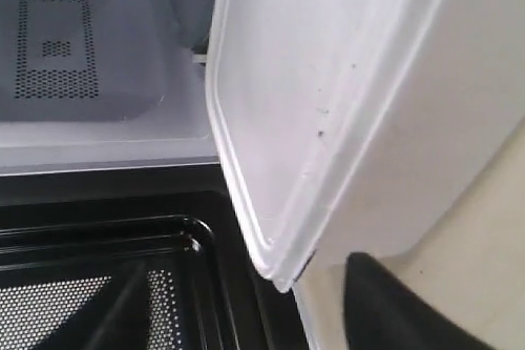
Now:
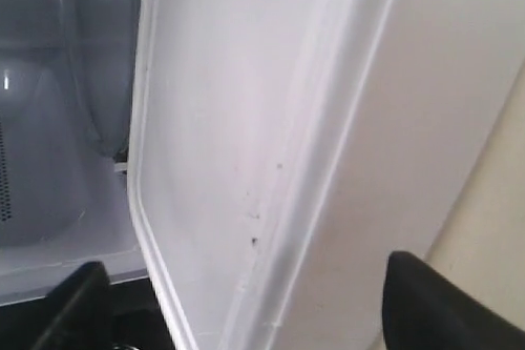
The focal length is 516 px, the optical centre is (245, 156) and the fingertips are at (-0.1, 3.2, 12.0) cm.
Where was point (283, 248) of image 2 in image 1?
[346, 143]
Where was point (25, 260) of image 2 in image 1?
[111, 134]
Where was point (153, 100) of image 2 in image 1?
out of view
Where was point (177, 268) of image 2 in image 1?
[246, 155]
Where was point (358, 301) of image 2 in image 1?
[411, 201]
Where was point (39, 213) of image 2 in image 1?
[122, 95]
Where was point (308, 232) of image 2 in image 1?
[371, 130]
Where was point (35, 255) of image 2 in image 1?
[118, 132]
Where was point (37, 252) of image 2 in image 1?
[120, 129]
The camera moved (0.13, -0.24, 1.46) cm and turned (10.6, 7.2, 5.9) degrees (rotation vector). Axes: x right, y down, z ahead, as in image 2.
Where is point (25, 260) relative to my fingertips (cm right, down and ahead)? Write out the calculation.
Same point in image 1: (111, 134)
Lens distortion: small, but the parallax is too slight for a reliable depth
Depth by eye ≈ 26.8 cm
Right of the camera ≈ -11.3 cm
Down from the camera ≈ 5.3 cm
Offset = (right, down, depth) - fingertips = (-11.3, 5.3, 26.8) - (-0.1, 3.2, 12.0) = (-11.2, 2.1, 14.8) cm
Between the fingers? no
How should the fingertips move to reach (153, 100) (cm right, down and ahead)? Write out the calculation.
Same point in image 1: out of view, so can't triangulate
Depth by eye ≈ 22.2 cm
Right of the camera = (x - centre x) · depth / focal length = (153 - 245) · 22.2 / 516 = -4.0 cm
Down from the camera = (y - centre y) · depth / focal length = (100 - 156) · 22.2 / 516 = -2.4 cm
Offset = (right, down, depth) - fingertips = (-4.0, -2.4, 22.2) - (-0.1, 3.2, 12.0) = (-3.9, -5.6, 10.2) cm
Between the fingers? no
